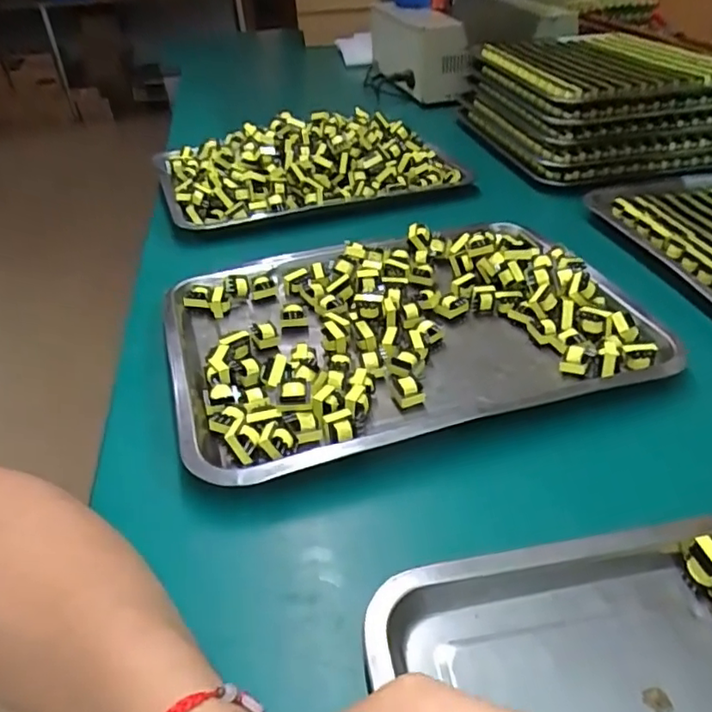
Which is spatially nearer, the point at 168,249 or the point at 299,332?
the point at 299,332

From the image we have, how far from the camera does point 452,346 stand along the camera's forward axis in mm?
509

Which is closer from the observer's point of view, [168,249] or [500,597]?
[500,597]

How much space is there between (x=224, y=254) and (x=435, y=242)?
0.250 metres

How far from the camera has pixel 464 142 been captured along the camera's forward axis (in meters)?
1.027

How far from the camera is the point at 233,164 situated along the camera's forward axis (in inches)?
28.69

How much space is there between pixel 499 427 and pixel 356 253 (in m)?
0.258

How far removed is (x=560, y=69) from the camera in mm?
835

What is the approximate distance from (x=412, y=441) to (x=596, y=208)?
17.34 inches

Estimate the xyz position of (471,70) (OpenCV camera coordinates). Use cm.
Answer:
(19.6, -48.2, 100.7)

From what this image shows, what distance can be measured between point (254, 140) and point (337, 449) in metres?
0.520

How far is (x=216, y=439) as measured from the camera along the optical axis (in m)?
0.412

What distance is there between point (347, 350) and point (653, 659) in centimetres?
28.9

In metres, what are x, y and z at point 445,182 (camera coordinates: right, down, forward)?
(0.116, -0.225, 0.773)

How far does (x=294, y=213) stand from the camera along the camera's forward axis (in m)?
0.698

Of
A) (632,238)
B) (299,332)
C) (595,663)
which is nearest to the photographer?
(595,663)

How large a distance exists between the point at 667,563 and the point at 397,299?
0.302 metres

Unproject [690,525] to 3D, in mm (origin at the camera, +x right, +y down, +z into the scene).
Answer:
(189, 96, 336)

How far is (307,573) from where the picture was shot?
33.9 cm

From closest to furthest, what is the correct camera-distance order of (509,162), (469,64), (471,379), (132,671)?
(132,671), (471,379), (509,162), (469,64)

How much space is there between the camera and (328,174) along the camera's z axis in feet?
2.453

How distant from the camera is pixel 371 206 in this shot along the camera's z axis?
0.729 m

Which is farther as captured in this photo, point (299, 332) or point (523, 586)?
point (299, 332)
